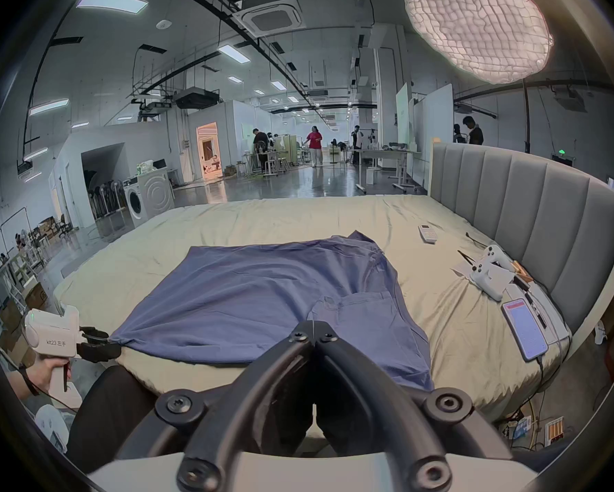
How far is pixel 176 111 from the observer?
5.264 metres

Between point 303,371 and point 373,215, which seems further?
point 373,215

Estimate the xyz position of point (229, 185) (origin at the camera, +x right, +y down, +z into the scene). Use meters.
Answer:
(-2.126, -1.634, 4.952)

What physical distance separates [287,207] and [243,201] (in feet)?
1.287

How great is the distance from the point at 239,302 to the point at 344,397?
39.8 cm

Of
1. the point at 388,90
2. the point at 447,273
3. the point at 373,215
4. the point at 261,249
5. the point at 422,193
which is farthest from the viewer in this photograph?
the point at 388,90

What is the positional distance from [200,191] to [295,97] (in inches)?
196.21

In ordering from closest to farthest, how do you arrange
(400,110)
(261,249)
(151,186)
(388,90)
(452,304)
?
(452,304) < (261,249) < (151,186) < (400,110) < (388,90)

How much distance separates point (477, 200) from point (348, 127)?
23.155 ft

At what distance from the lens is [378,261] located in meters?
0.493

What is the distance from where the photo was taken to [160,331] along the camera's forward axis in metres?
0.324

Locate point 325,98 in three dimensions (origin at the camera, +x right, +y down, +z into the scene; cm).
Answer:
(67.9, -563.8, 610.2)

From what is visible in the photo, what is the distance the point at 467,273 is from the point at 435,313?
0.207 metres

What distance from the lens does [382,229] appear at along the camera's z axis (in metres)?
0.698

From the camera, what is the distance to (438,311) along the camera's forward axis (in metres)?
0.334

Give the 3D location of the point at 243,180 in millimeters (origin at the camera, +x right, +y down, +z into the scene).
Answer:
(-1959, -1982, 5543)

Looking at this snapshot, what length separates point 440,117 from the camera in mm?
2041

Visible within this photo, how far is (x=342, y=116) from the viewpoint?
19.988ft

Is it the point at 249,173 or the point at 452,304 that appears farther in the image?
the point at 249,173

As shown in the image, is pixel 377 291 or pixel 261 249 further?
pixel 261 249

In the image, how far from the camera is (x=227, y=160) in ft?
21.542

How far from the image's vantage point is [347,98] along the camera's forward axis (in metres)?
5.964

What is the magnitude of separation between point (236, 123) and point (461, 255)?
776.5 centimetres
